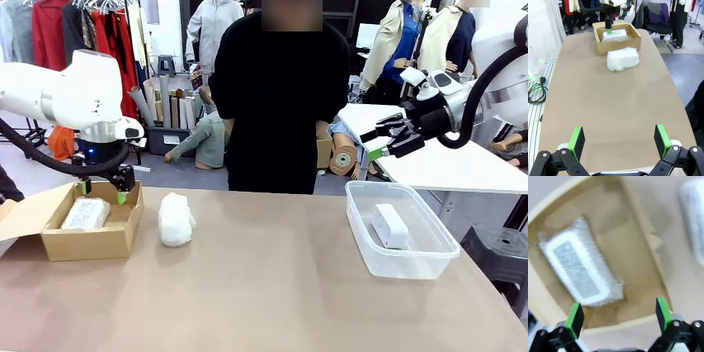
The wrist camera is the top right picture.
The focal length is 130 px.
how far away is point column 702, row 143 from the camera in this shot Approx. 567 mm
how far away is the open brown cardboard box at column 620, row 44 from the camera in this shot Approx. 693 mm
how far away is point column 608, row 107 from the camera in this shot Approx. 522 mm
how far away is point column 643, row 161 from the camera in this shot Approx. 386 mm
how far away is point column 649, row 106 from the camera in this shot Approx. 518 mm
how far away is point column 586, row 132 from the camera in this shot Approx. 457 mm
